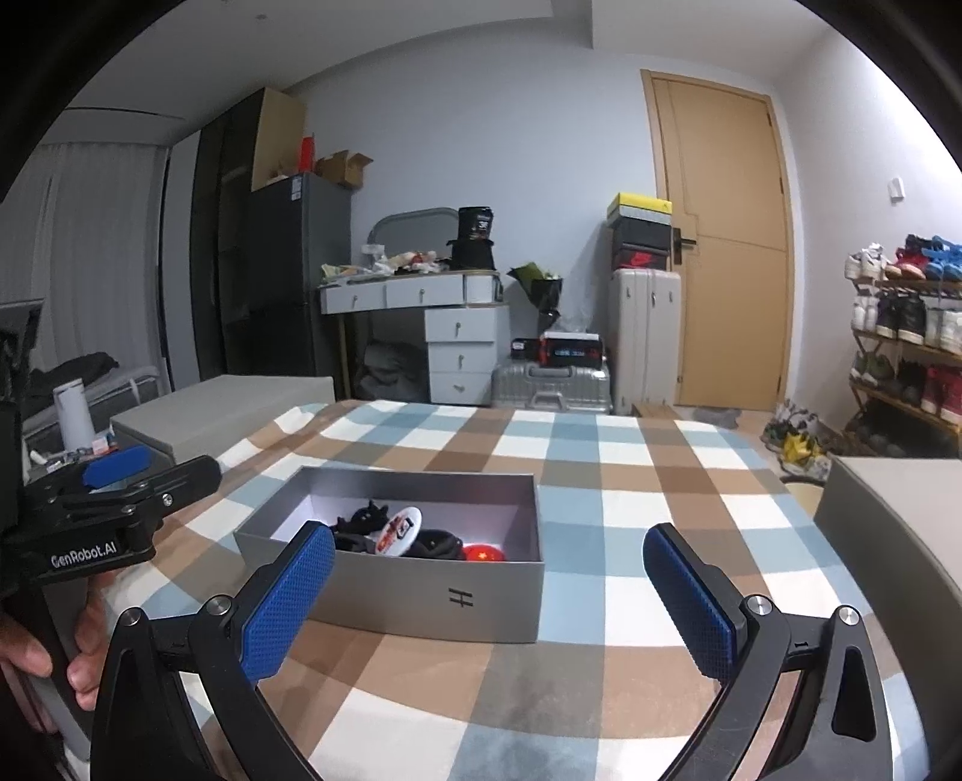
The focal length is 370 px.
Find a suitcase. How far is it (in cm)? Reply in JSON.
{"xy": [519, 383], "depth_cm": 144.0}
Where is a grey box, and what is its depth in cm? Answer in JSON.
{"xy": [419, 598], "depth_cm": 17.3}
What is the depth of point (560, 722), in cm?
13.1
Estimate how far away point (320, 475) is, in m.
0.265
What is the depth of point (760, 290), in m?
1.654
